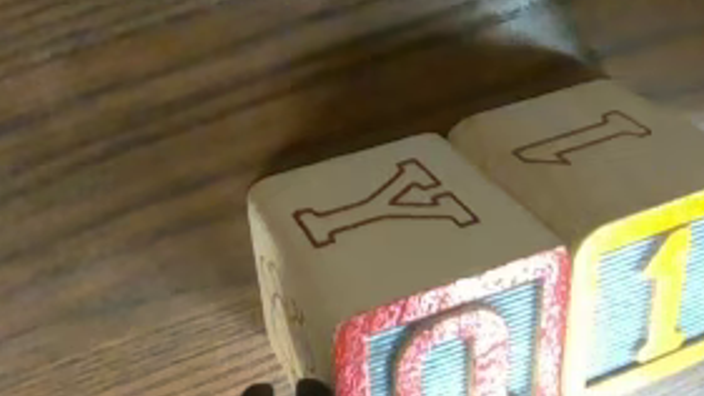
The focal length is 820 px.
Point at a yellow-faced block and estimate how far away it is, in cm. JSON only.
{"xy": [632, 184], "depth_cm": 10.3}
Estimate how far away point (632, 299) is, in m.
0.10
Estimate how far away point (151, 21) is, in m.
0.10
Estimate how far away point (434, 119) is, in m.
0.12
